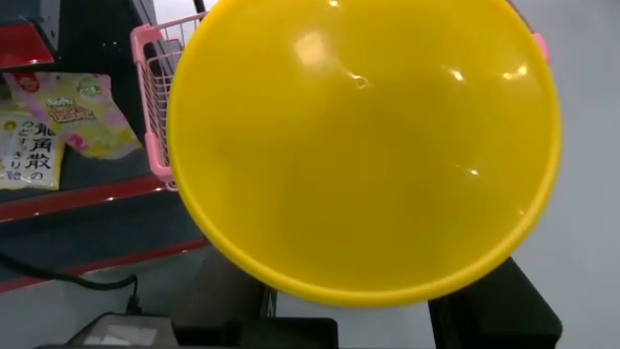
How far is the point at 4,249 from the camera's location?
3.449 ft

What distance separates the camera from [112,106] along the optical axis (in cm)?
64.0

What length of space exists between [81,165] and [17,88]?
0.614 feet

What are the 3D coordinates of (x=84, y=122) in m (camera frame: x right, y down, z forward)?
(-0.425, -0.098, 0.665)

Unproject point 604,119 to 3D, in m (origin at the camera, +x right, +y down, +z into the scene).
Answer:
(1.367, -0.256, 1.585)

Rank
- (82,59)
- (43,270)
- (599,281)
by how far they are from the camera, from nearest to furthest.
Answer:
(82,59) < (43,270) < (599,281)

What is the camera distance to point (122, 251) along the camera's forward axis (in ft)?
3.54

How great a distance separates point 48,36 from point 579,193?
175.6 cm

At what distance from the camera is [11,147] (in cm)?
72.6

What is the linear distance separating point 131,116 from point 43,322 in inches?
32.24

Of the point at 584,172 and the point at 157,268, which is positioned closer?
the point at 157,268

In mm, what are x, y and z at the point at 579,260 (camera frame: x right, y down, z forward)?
(1032, 328, 1319)

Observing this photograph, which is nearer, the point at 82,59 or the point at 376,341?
the point at 82,59

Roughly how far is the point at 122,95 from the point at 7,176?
0.926ft

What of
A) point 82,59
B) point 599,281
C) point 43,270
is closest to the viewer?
point 82,59

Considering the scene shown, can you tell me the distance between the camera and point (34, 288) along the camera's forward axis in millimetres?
1121

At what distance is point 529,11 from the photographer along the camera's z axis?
1.79 meters

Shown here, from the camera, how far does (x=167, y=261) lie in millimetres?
1182

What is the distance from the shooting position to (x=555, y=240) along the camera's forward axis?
1.33 m

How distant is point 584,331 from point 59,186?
1.67 meters

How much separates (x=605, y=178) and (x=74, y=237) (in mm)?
2024

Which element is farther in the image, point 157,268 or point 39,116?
point 157,268

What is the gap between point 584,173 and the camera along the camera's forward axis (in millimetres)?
1461
